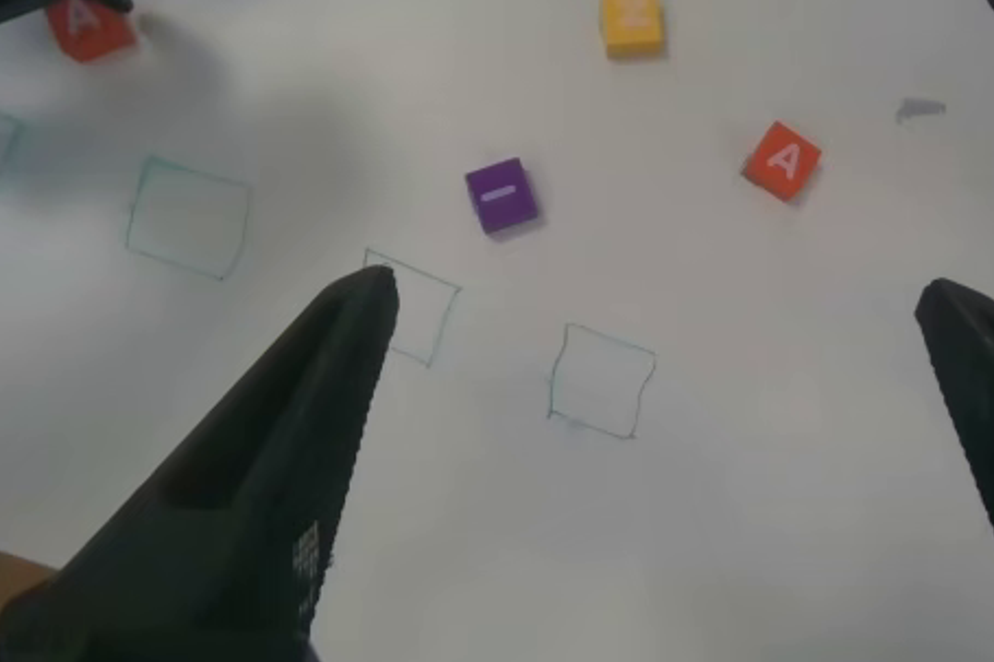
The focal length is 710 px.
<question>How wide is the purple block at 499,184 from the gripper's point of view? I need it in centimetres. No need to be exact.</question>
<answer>3</answer>
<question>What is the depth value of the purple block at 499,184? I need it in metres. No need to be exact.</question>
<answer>0.36</answer>
